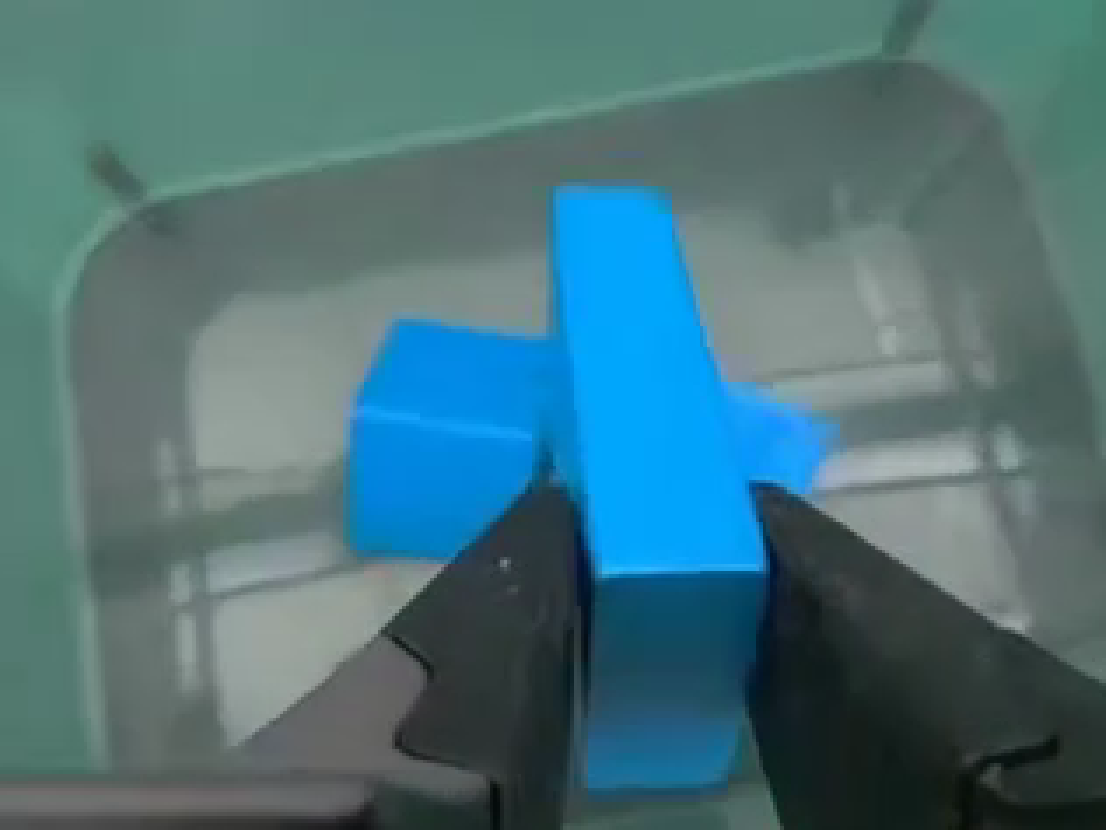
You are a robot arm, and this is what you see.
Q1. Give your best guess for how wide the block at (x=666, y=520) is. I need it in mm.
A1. Approximately 14mm.

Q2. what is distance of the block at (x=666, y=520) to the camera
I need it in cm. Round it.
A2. Maybe 9cm.

